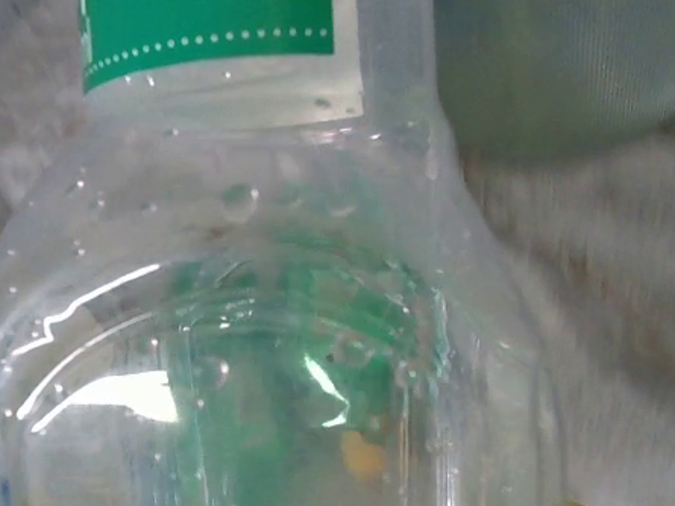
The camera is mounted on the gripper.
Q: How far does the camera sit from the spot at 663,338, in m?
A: About 0.272 m from the camera.
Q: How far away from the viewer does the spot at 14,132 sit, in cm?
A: Estimated at 54.9 cm.
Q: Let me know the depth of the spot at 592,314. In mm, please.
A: Somewhere near 288 mm.
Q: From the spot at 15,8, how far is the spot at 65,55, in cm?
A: ~19.3 cm
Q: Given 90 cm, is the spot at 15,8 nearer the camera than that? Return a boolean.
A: True
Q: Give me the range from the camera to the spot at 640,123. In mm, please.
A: The depth is 309 mm.
